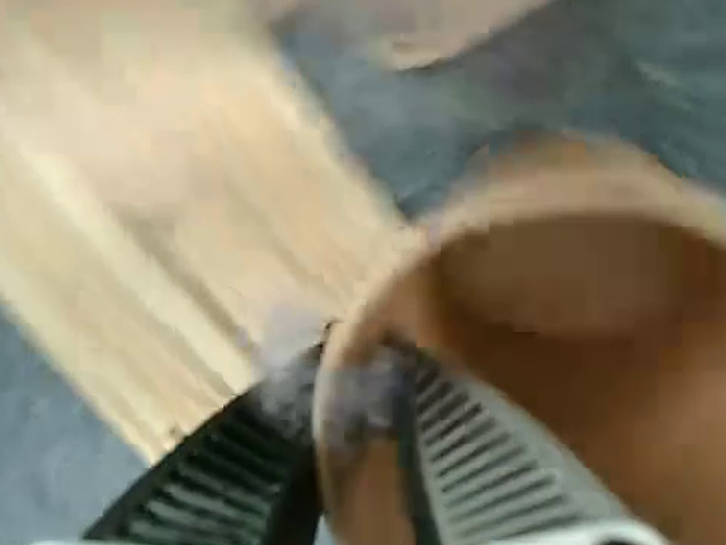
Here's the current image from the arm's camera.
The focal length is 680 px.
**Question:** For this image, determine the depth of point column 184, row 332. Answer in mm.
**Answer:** 185 mm

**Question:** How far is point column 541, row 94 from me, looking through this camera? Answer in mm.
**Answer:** 155 mm

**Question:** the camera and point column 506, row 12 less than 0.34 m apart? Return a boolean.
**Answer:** True

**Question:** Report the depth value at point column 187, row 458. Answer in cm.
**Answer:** 9.8 cm

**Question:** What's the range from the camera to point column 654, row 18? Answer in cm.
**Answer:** 14.7 cm

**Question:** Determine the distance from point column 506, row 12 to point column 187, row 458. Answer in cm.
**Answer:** 11.4 cm

